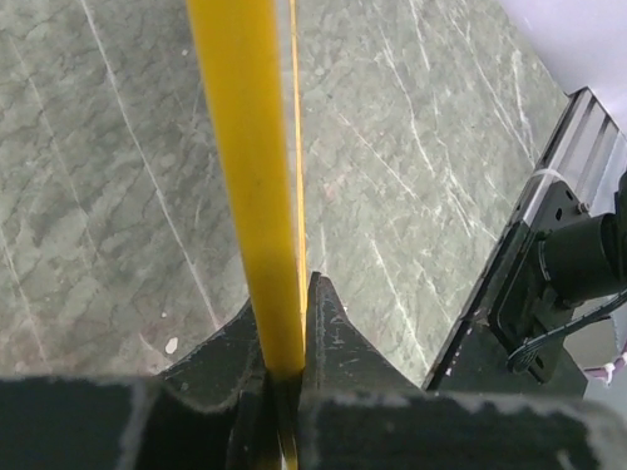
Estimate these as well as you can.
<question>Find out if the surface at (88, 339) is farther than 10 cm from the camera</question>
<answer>Yes.</answer>
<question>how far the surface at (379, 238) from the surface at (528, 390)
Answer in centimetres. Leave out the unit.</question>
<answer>16.3</answer>
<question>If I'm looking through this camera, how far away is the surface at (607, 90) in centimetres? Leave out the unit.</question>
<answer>62.5</answer>
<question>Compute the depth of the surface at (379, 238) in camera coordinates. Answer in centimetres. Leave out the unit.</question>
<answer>36.5</answer>
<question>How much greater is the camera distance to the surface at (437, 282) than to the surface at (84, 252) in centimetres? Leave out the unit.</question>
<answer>12.9</answer>
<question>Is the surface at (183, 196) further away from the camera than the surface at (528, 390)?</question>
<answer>No.</answer>
